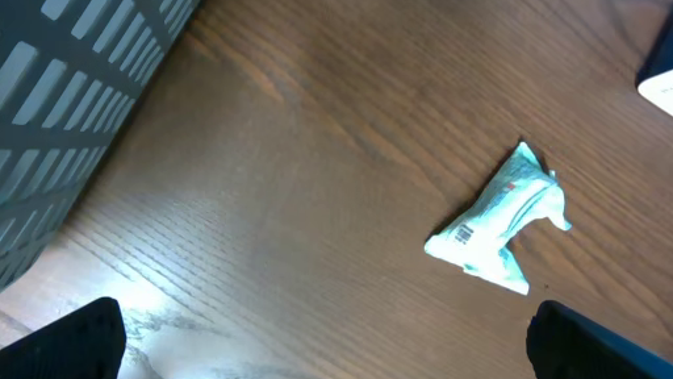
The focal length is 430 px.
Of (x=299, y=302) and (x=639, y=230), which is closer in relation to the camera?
(x=299, y=302)

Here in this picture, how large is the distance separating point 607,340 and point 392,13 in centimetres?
33.4

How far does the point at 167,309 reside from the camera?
33.7cm

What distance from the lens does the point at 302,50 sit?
347 millimetres

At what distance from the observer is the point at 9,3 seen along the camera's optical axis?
106 mm

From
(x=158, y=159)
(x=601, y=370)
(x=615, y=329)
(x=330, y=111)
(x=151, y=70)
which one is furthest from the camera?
(x=615, y=329)

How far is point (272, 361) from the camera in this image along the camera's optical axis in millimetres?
355

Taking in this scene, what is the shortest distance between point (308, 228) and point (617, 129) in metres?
0.306

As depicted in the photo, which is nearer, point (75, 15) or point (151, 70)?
point (75, 15)

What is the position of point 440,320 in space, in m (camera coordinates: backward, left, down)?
(-0.381, -0.091, 0.114)

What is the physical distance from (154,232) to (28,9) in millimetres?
240

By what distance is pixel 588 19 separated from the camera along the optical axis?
39.5 cm

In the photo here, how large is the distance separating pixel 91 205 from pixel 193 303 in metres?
0.110

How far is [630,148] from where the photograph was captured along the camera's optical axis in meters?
0.409

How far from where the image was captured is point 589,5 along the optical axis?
394mm

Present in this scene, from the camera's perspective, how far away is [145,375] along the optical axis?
1.104 feet

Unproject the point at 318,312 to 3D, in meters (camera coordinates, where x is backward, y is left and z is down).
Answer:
(-0.360, 0.015, 0.102)

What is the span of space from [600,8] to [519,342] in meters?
0.319

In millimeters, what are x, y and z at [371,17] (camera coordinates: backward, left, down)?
(-356, -29, -145)

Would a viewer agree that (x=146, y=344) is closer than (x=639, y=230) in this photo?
Yes

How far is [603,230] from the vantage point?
0.408 metres

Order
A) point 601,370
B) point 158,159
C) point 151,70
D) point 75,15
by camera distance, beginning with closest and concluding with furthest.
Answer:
point 601,370 → point 75,15 → point 151,70 → point 158,159

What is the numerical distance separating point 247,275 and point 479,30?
0.290m
